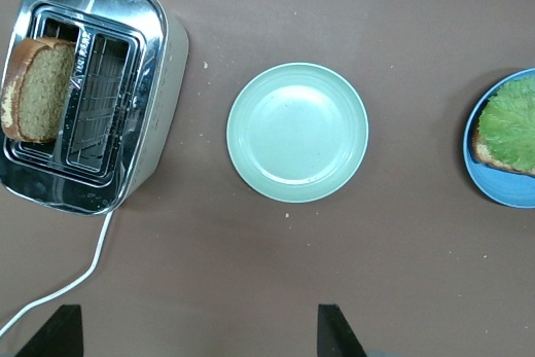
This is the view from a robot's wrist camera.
Question: For a straight-on approach to the toaster near (91,85), what lateral and vertical repositioning does the gripper need first? Use a full sentence.
Answer: To point right at the toaster near (91,85), I need to shift 13.3 centimeters to the left and 11.9 centimeters up.

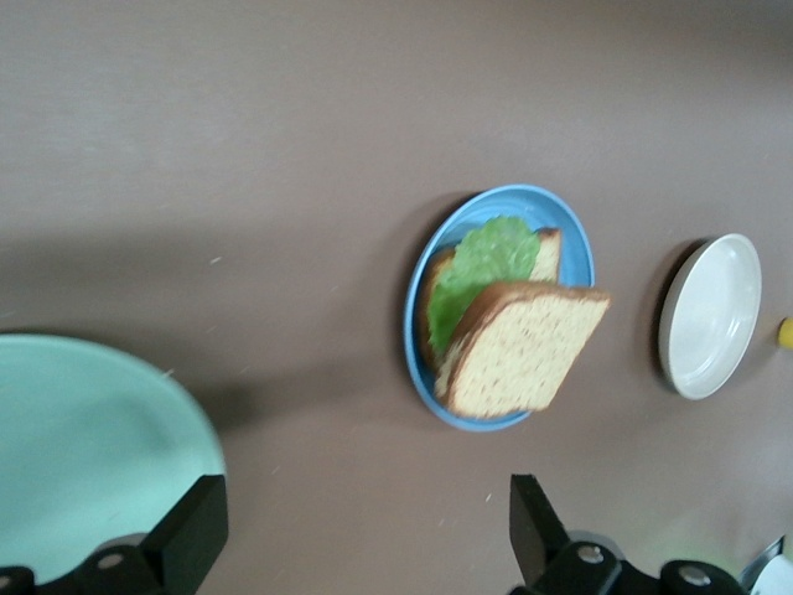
Question: For a straight-on approach to the sandwich, what lateral and vertical repositioning does the gripper need first? Use a full sentence.
Answer: To point right at the sandwich, I need to shift 9.6 centimeters to the right and 1.1 centimeters up.

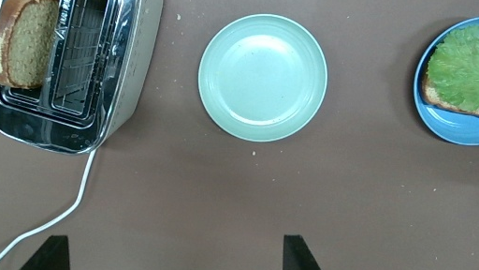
Question: For a straight-on approach to the toaster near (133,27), what lateral and vertical repositioning does the gripper need first? Use a full sentence.
Answer: To point right at the toaster, I need to shift 6.5 centimeters to the left and 12.7 centimeters up.

